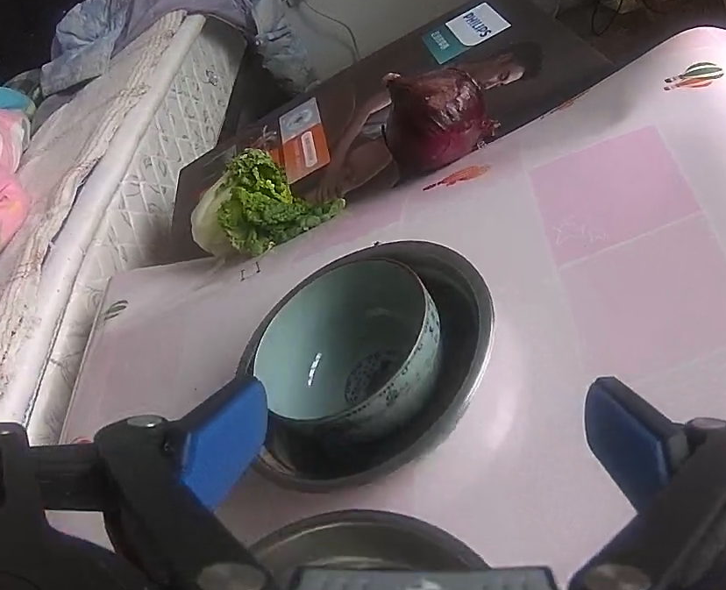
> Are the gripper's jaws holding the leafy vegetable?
No, they aren't.
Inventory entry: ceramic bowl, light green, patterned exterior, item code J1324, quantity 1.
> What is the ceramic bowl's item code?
The ceramic bowl's item code is J1324.
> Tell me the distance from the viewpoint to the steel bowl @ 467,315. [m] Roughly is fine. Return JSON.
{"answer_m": 0.35}
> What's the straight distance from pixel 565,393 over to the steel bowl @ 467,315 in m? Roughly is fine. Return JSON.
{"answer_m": 0.07}
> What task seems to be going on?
A gripper seems to be stacking or unstacking bowls on a table.
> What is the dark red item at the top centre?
A red onion.
